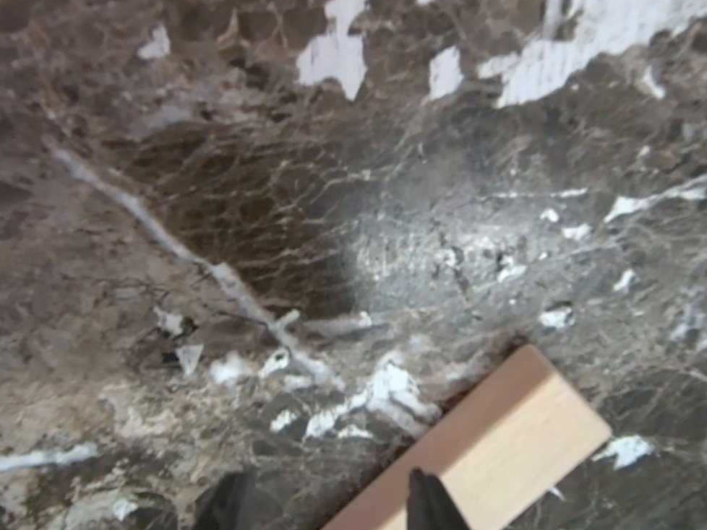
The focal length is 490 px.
the block at pixel (523, 428) L-R distance from jaws - 5 centimetres right
